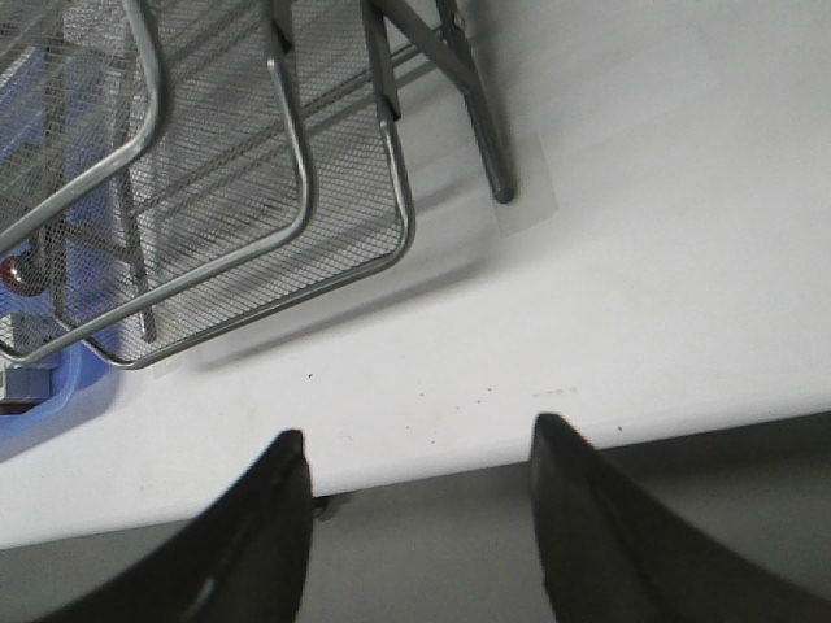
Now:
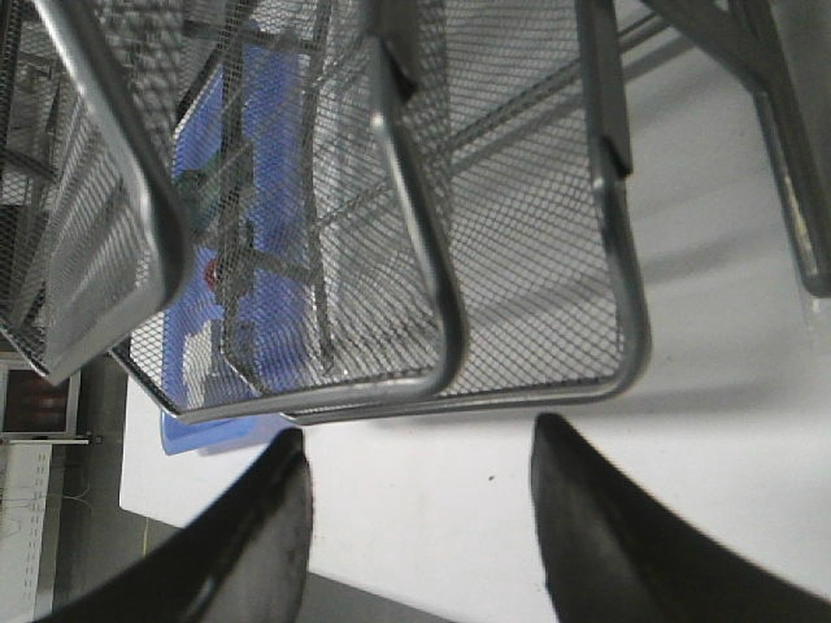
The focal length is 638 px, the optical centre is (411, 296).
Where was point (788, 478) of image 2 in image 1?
[495, 310]
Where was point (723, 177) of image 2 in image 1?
[450, 145]
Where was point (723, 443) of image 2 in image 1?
[460, 301]
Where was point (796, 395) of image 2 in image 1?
[495, 262]
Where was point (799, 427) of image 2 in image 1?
[498, 280]
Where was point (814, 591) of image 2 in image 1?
[513, 368]
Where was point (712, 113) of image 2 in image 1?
[441, 109]
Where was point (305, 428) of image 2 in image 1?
[125, 399]
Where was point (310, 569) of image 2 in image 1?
[138, 518]
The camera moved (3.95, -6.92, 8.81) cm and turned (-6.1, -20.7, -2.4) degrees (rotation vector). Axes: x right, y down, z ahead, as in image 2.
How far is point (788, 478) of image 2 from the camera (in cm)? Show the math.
Match in image 1: (495, 310)
Lens distortion: small
With the camera's turn undone = (495, 310) rotated by (6.1, 20.7, 2.4) degrees = (755, 248)
Disparity in y = 248 - 478 = -230 px
Pixels from centre = 248 - 296 = -48 px
Depth = (focal length * move down - pixels from centre * move ahead) / disparity = (638 * (-6.92) - (-48) * 8.81) / (-230) = (-4414.96 - (-422.88)) / (-230) = -3992.08 / (-230) = 17.4 cm
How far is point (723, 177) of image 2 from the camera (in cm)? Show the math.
Match in image 1: (450, 145)
Lens distortion: small
With the camera's turn undone = (450, 145) rotated by (6.1, 20.7, 2.4) degrees = (713, 59)
Disparity in y = 59 - 177 = -118 px
Pixels from centre = 59 - 296 = -237 px
Depth = (focal length * move down - pixels from centre * move ahead) / disparity = (638 * (-6.92) - (-237) * 8.81) / (-118) = (-4414.96 - (-2087.97)) / (-118) = -2326.99 / (-118) = 19.7 cm
